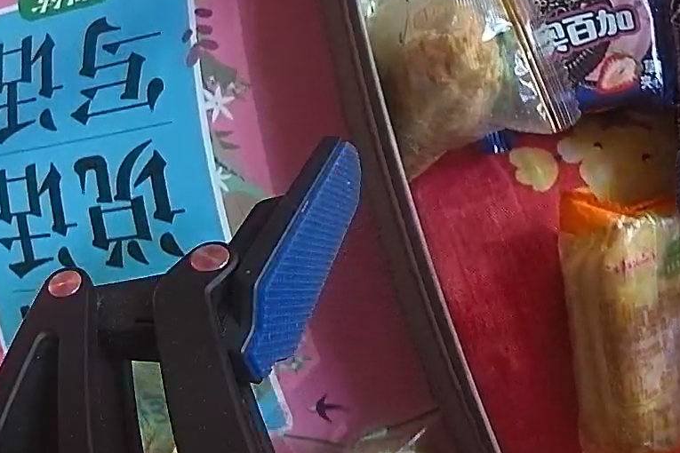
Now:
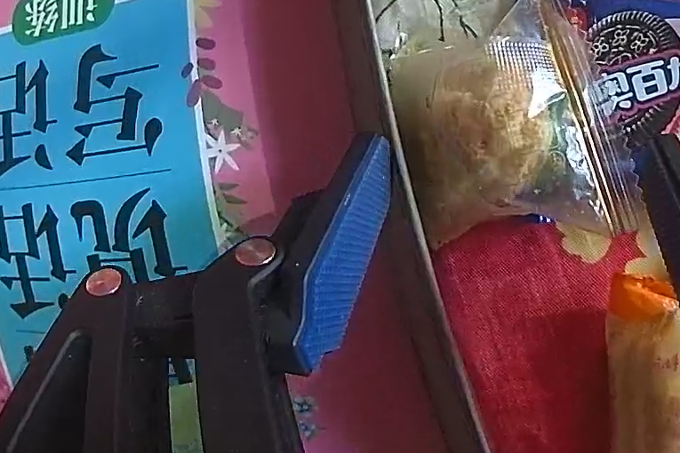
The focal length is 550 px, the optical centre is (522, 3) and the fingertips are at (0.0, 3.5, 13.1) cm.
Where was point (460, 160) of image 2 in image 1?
[427, 85]
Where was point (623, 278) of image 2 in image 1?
[570, 196]
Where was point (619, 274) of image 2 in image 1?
[566, 193]
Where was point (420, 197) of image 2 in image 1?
[393, 127]
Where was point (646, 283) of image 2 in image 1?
[591, 200]
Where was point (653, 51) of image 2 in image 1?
[584, 5]
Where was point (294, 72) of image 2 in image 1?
[282, 34]
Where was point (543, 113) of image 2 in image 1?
[493, 40]
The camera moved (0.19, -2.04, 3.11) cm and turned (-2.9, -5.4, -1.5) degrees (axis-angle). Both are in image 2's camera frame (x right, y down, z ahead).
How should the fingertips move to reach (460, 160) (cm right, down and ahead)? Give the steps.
In image 1: (427, 85)
Lens distortion: small
Corrected for the turn = (427, 85) rotated by (2.9, 5.4, 1.5) degrees = (478, 54)
Parallax in y = 54 - 160 = -106 px
Pixels from centre = 54 - 3 = 51 px
Depth = (focal length * move down - pixels from centre * move ahead) / parallax = (550 * (-2.04) - 51 * 3.11) / (-106) = (-1122 - 158.61) / (-106) = -1280.61 / (-106) = 12.1 cm
Right of the camera: about -1.4 cm
Down from the camera: about 3.6 cm
Offset = (right, down, depth) - fingertips = (-1.4, 3.6, 12.1) - (0.0, 3.5, 13.1) = (-1.4, 0.1, -1.0) cm
If I closed now, would that point be between the fingertips? yes
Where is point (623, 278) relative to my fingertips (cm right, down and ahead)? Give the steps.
In image 1: (570, 196)
Lens distortion: too large to triangulate
Depth by eye: about 12.7 cm
Right of the camera: about 2.6 cm
Down from the camera: about 7.1 cm
Offset = (right, down, depth) - fingertips = (2.6, 7.1, 12.7) - (0.0, 3.5, 13.1) = (2.6, 3.6, -0.4) cm
If I closed now, would that point be between the fingertips? no
